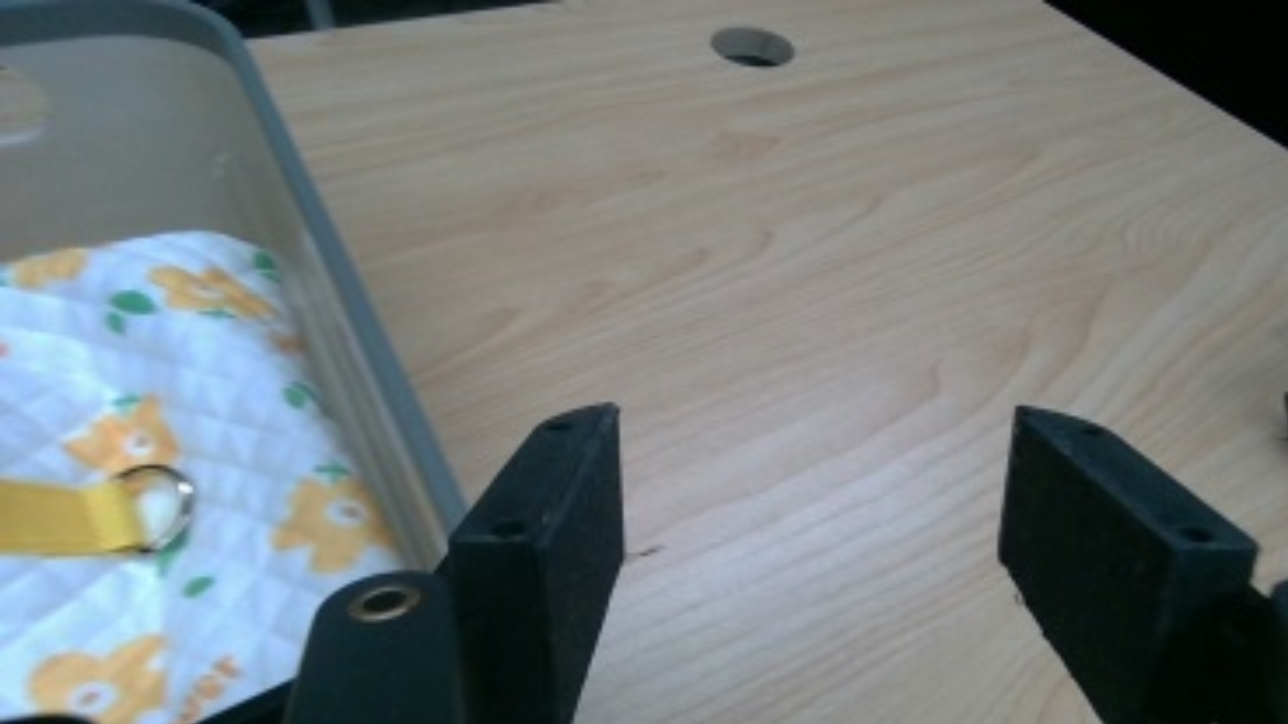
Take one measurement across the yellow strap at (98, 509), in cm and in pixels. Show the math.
Actual span ≈ 1.7 cm
Opposite edges: (98, 484), (98, 554)
Span in the image = 554 − 484 = 70 px
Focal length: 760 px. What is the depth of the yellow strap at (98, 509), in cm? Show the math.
Depth = focal length × actual span ÷ span in the image = 760 × 1.7 ÷ 70 = 18.5 cm
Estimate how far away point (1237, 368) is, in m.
0.321
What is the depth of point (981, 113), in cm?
42.9
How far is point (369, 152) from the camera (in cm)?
33.5
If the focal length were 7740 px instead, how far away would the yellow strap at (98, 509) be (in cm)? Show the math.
Depth = focal length × actual span ÷ span in the image = 7740 × 1.7 ÷ 70 = 188.0 cm
